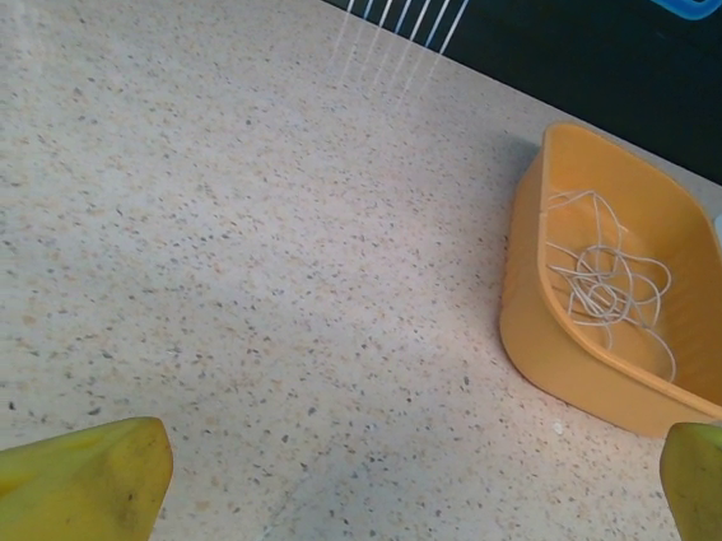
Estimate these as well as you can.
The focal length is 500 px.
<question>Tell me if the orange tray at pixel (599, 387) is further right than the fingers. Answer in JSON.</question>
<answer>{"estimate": true}</answer>
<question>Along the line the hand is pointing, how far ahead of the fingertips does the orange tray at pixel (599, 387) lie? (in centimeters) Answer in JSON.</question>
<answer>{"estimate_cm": 15.0}</answer>
